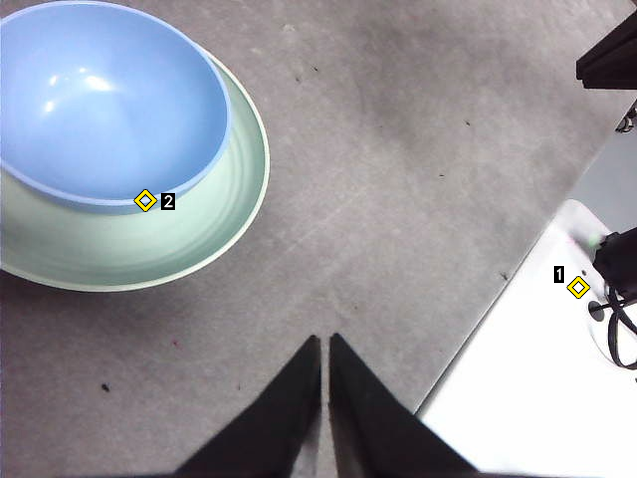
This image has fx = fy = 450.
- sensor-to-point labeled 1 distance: 43 cm
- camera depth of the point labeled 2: 24 cm
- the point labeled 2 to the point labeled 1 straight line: 39 cm
